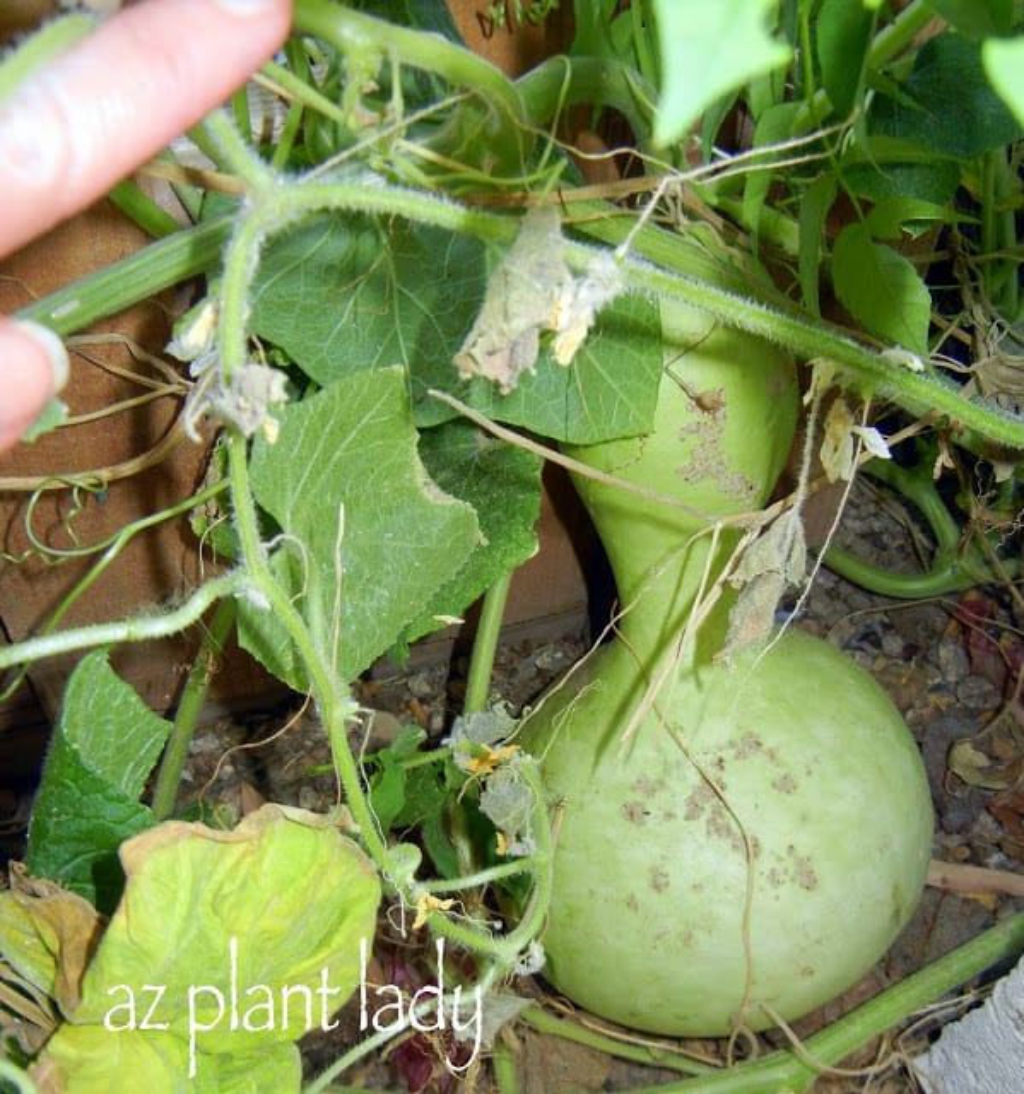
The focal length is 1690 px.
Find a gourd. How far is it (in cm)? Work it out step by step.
Position in the image: (717, 746)
Opposite edges: (686, 310), (732, 1028)
Span in pixels = √((732 - 686)² + (1028 - 310)²) = 719 px
True span ≈ 30.7 cm
Depth = focal length · true span / span in pixels = 1690 · 30.7 / 719 = 72.2 cm
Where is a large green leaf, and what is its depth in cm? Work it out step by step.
Position in the image: (431, 318)
Opposite edges: (260, 267), (653, 397)
Span in pixels = √((653 - 260)² + (397 - 267)²) = 414 px
True span ≈ 15.5 cm
Depth = focal length · true span / span in pixels = 1690 · 15.5 / 414 = 63.3 cm
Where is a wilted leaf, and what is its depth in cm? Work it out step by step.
Position in the image: (221, 956)
Opposite edges: (53, 1089), (351, 843)
Span in pixels = √((351 - 53)² + (1089 - 843)²) = 386 px
True span ≈ 12.4 cm
Depth = focal length · true span / span in pixels = 1690 · 12.4 / 386 = 54.3 cm
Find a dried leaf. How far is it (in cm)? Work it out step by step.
Position in the image: (535, 305)
Opposite edges: (484, 376), (559, 219)
Span in pixels = √((559 - 484)² + (376 - 219)²) = 174 px
True span ≈ 4.9 cm
Depth = focal length · true span / span in pixels = 1690 · 4.9 / 174 = 47.6 cm
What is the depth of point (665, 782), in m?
0.721
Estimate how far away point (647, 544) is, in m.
0.709
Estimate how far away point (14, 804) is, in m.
0.879
